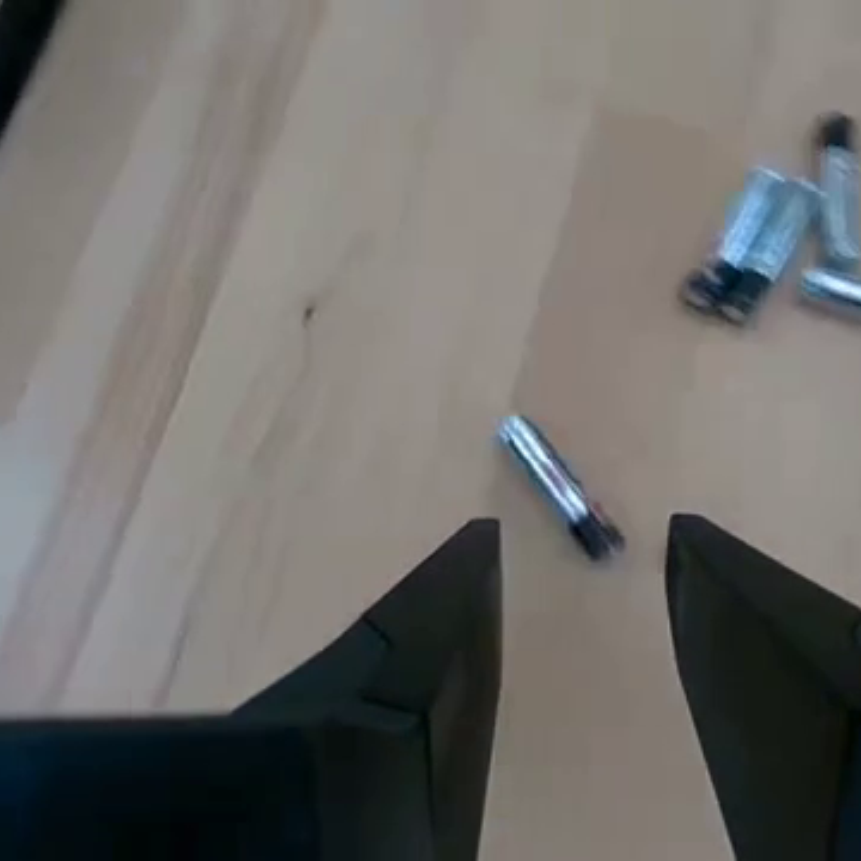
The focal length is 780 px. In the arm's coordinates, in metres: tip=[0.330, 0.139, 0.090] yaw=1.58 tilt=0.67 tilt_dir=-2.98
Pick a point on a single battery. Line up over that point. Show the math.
Single battery: pixel (553, 489)
Where the gripper would land: (593, 606)
Error right in the picture: about -0.010 m
Error up in the picture: about 0.028 m
Picture right, in the arm's axes = (cos(yaw), sin(yaw)) = (cos(1.58), sin(1.58)) = (-0.009, 1.000)
Picture up, in the arm's axes = (-sin(yaw), cos(yaw)) = (-1.000, -0.009)
Move = error right * picture right + error up * picture up = -0.010 * (-0.009, 1.000) + 0.028 * (-1.000, -0.009) = (-0.028, -0.010) m
New position = tip + move = (0.330, 0.139) + (-0.028, -0.010) = (0.302, 0.129) m
Length of the move = sqrt((-0.028)^2 + (-0.010)^2) = 0.030 m
Lined up before the move (within 0.02 m)? 0.030 >= 0.02, so no
